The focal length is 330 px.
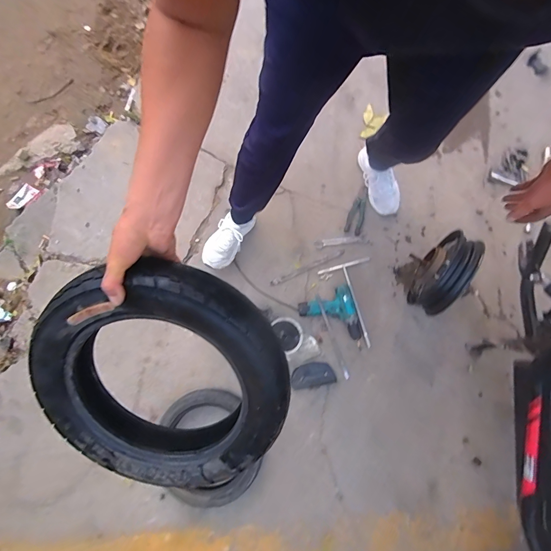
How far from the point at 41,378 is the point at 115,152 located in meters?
1.08

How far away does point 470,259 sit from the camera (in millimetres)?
876

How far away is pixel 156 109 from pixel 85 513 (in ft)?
4.01

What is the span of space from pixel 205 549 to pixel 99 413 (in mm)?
816

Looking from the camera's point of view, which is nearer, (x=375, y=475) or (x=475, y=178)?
(x=375, y=475)

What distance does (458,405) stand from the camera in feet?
3.51

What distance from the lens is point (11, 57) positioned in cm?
138.6

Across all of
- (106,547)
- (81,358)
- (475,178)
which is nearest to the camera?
(81,358)

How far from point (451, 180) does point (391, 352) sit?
65.5 cm

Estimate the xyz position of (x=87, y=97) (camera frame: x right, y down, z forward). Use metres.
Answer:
(-0.787, -0.745, 1.371)

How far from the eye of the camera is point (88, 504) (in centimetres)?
102.5

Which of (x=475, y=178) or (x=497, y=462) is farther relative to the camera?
(x=475, y=178)

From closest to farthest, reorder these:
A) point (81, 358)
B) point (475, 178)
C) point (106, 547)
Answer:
point (81, 358) < point (106, 547) < point (475, 178)

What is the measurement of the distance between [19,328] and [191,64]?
1.30 metres

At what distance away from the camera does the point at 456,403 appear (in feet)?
3.52

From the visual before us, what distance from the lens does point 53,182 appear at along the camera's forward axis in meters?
1.31

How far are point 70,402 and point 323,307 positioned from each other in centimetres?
76.5

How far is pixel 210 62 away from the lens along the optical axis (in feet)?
1.18

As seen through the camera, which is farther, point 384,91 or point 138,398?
point 384,91

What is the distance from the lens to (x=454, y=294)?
89.3 cm

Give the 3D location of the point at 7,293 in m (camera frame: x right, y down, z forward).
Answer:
(-1.031, 0.070, 1.264)

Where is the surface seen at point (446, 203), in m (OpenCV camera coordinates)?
(0.608, -0.255, 1.165)

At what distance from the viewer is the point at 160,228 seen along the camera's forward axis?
39.1cm
